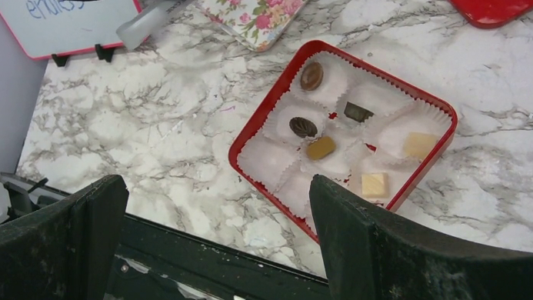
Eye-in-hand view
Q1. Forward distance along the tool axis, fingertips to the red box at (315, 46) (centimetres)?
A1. Close to 26.3 cm.

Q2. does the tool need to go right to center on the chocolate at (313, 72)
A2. yes

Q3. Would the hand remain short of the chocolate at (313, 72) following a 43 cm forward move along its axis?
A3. no

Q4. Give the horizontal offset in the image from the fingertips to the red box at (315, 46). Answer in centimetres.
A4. Probably 11.2 cm to the right.

